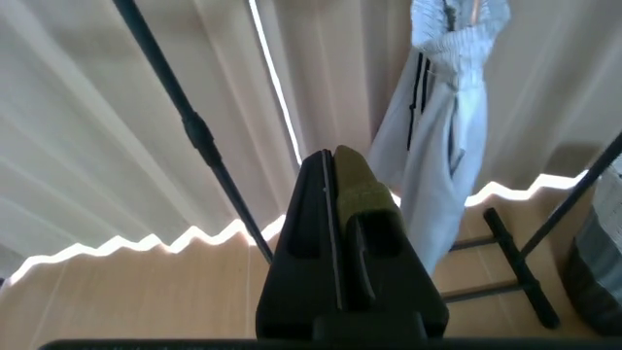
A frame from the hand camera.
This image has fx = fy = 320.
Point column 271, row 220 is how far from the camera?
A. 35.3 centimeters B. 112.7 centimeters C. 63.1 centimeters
B

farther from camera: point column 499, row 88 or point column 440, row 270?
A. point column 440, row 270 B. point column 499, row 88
A

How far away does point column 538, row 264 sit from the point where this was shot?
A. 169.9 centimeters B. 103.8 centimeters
B

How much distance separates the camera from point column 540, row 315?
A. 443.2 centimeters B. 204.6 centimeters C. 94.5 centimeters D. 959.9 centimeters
C

